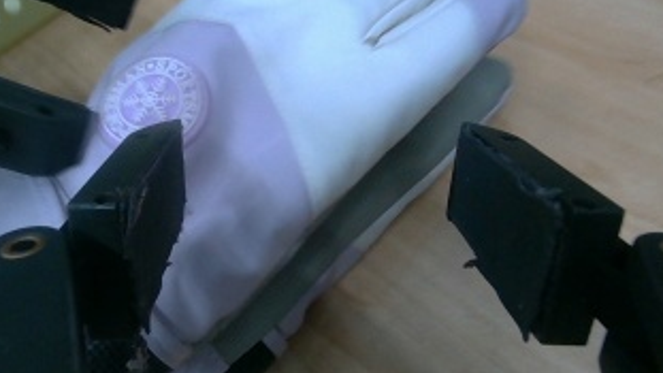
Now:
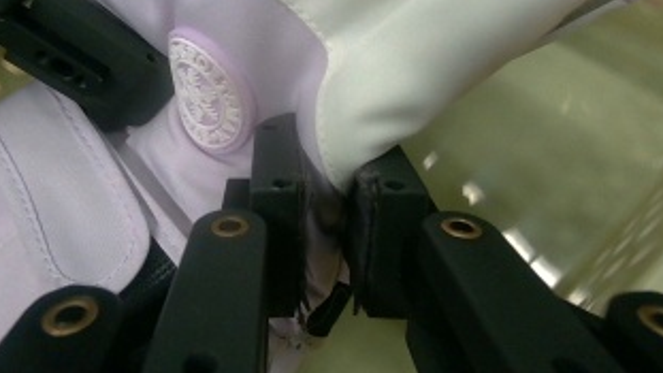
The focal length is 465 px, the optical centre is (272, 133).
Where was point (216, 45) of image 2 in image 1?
moved
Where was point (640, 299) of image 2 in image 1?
on the gripper
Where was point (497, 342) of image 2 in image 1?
on the gripper
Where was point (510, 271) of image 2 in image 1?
on the gripper
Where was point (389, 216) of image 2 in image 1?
on the gripper
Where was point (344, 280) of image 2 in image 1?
on the gripper
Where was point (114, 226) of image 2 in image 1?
out of view
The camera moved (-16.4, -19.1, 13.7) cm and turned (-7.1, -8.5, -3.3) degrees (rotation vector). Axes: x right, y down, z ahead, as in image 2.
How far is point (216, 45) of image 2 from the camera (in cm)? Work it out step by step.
Match in image 1: it moved, so can't triangulate
Estimated depth ≈ 8.9 cm
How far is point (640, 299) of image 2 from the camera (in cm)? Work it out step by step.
Match in image 1: it moves with the camera, so can't triangulate
Estimated depth ≈ 6.0 cm
